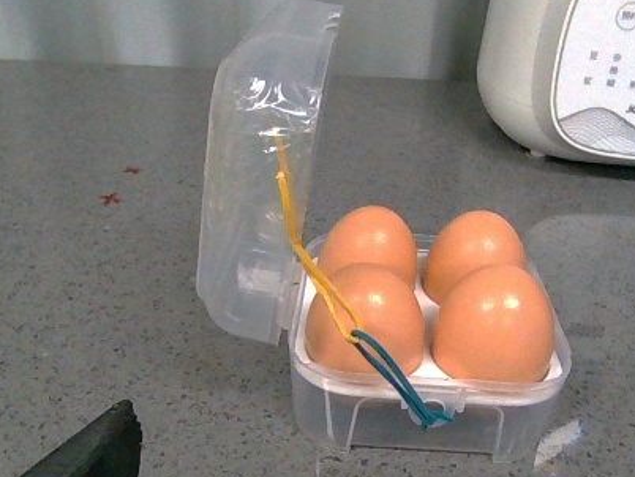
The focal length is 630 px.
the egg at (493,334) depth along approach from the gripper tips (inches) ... 3.8
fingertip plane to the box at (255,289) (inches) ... 3.8
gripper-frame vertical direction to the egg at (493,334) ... down
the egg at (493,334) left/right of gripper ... right
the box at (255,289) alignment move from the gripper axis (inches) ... left: 1.4 / down: 1.2
